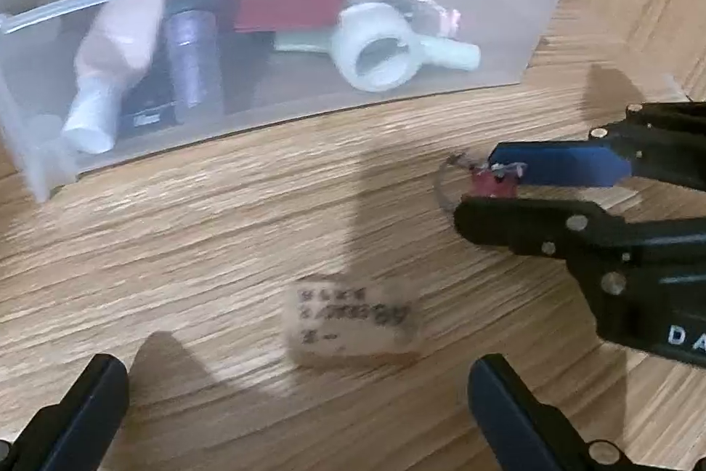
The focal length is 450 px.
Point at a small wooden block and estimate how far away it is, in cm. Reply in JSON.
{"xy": [358, 326], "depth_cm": 12.4}
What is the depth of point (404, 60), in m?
0.18
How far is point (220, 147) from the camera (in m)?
0.18
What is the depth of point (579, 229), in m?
0.11
